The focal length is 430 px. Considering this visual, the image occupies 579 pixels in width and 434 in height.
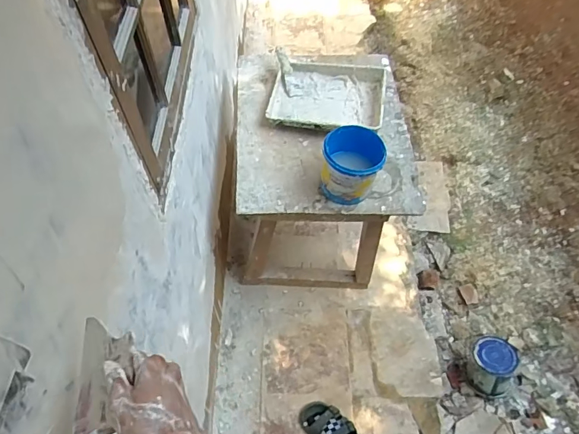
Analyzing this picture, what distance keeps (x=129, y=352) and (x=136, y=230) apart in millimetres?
346

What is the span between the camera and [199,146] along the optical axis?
3.980 feet

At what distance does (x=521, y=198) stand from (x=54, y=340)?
2169 millimetres

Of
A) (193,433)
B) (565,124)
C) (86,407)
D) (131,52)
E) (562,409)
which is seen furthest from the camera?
(565,124)

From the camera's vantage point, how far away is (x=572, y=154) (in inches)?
90.62

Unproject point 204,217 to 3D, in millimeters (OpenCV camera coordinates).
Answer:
(-250, 1, 1275)

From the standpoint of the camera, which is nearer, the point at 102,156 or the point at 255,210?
the point at 102,156

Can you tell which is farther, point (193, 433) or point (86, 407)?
point (86, 407)

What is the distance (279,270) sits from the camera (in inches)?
63.59

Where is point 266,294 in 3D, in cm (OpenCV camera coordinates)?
(-8.5, 29.0, 161.7)

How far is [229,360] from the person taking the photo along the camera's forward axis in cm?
149.7

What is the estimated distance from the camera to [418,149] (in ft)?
7.500

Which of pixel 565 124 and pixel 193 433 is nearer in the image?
pixel 193 433

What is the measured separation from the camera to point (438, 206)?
2.071 m

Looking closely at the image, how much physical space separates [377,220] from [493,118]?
4.987 ft

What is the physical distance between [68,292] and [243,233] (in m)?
1.246

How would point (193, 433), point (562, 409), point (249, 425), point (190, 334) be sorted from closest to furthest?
point (193, 433) → point (190, 334) → point (249, 425) → point (562, 409)

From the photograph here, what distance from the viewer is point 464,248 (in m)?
1.938

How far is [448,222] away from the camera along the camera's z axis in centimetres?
201.9

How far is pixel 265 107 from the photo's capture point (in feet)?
4.727

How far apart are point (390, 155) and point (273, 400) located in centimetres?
88.6

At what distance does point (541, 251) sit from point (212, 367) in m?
1.555

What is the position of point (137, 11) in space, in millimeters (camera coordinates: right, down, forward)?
(-260, -351, 742)
